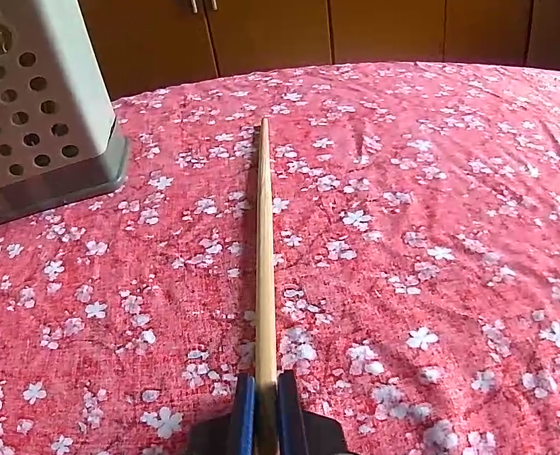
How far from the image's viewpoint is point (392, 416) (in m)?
0.11

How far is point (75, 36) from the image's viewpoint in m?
0.18

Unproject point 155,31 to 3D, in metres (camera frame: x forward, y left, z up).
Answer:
(1.141, 0.371, 0.615)

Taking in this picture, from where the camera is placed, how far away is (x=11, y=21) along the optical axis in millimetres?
140

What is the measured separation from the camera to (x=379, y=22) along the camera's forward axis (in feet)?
4.02

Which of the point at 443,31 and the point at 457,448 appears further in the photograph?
the point at 443,31

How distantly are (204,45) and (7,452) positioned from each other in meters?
1.29

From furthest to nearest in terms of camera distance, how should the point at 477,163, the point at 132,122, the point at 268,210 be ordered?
the point at 132,122 > the point at 477,163 > the point at 268,210

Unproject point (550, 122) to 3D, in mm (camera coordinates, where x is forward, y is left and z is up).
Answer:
(239, -188, 80)

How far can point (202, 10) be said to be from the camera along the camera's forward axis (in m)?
1.13

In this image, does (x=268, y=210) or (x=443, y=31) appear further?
(x=443, y=31)

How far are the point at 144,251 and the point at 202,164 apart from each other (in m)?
0.07

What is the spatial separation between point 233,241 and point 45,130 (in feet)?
0.38

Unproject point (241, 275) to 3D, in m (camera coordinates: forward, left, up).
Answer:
(0.162, 0.015, -0.019)

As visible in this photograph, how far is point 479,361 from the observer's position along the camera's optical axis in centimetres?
12.3

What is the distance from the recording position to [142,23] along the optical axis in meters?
1.11

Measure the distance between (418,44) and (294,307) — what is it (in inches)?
55.30

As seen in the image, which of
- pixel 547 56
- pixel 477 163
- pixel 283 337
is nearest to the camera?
pixel 283 337

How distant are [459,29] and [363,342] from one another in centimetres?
147.3

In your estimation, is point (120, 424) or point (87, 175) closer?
point (120, 424)

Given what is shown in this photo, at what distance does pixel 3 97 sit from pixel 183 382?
162mm

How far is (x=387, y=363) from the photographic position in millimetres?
128

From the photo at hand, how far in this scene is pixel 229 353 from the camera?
0.447ft
